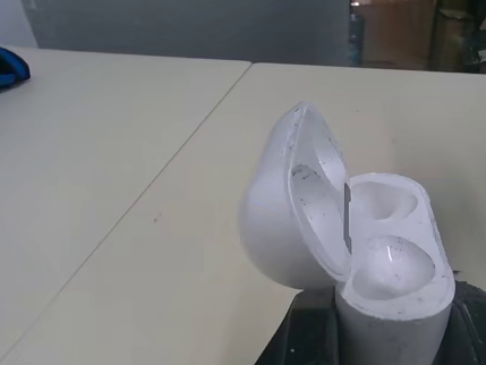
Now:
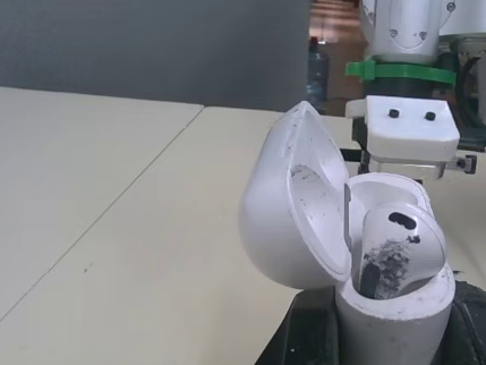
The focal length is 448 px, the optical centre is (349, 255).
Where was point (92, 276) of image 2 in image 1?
[152, 230]
